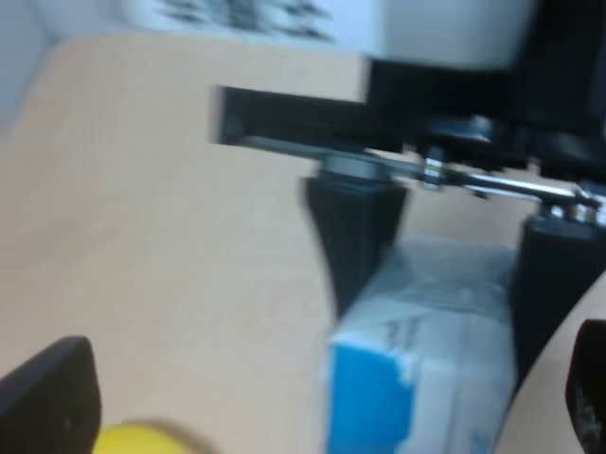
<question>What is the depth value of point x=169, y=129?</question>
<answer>approx. 55.9 cm</answer>
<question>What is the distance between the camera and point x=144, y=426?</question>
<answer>approx. 38.2 cm</answer>
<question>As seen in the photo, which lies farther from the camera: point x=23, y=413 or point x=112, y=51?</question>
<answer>point x=112, y=51</answer>
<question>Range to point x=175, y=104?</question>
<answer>approx. 57.9 cm</answer>
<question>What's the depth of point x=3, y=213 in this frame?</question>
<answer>approx. 51.8 cm</answer>
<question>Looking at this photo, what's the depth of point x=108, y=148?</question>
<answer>approx. 55.6 cm</answer>
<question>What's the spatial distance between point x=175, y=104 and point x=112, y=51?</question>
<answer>approx. 13.3 cm</answer>
